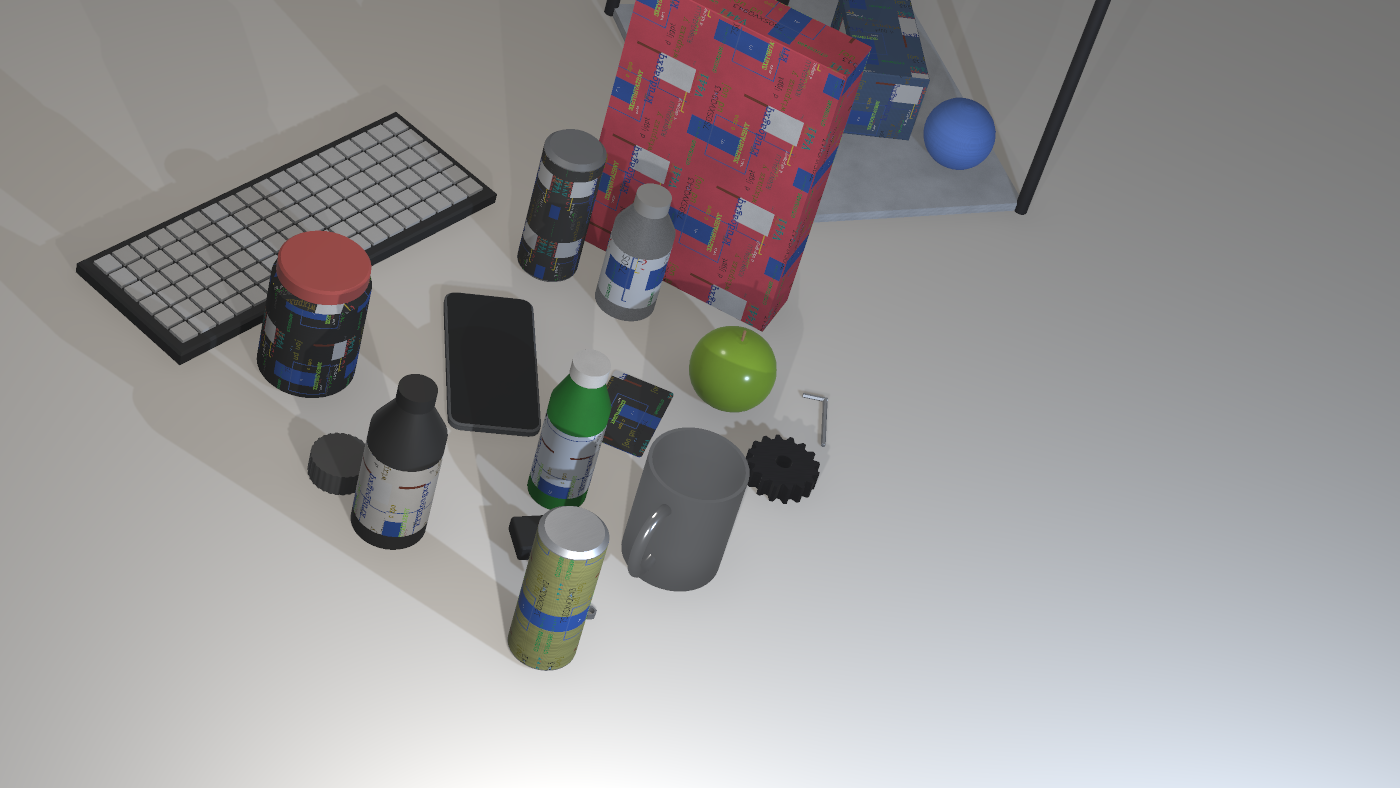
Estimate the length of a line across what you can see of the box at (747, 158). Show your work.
Physical size ≈ 19.5 cm
Opposite edges: (607, 111), (825, 184)
Size in the image = sqrt((825 - 607)^2 + (184 - 111)^2) = 230 px
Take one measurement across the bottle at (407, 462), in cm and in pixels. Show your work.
Physical size ≈ 5.8 cm
Opposite edges: (364, 452), (439, 470)
Size in the image = sqrt((439 - 364)^2 + (470 - 452)^2) = 77 px
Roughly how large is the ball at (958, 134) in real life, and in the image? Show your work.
Physical size ≈ 6.6 cm
Opposite edges: (923, 134), (995, 134)
Size in the image = 995 - 923 = 72 px
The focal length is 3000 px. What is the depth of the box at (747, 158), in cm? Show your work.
Depth = focal length * physical size / size in the image = 3000 * 19.5 / 230 = 254.3 cm
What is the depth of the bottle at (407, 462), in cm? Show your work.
Depth = focal length * physical size / size in the image = 3000 * 5.8 / 77 = 226.0 cm
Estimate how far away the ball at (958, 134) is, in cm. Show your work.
Depth = focal length * physical size / size in the image = 3000 * 6.6 / 72 = 275.0 cm
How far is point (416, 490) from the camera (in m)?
2.273
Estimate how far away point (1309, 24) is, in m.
3.116
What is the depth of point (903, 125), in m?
2.795
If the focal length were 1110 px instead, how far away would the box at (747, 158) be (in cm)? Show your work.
Depth = focal length * physical size / size in the image = 1110 * 19.5 / 230 = 94.1 cm
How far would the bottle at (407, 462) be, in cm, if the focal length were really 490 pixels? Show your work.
Depth = focal length * physical size / size in the image = 490 * 5.8 / 77 = 36.9 cm
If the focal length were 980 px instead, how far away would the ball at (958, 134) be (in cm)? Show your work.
Depth = focal length * physical size / size in the image = 980 * 6.6 / 72 = 89.8 cm
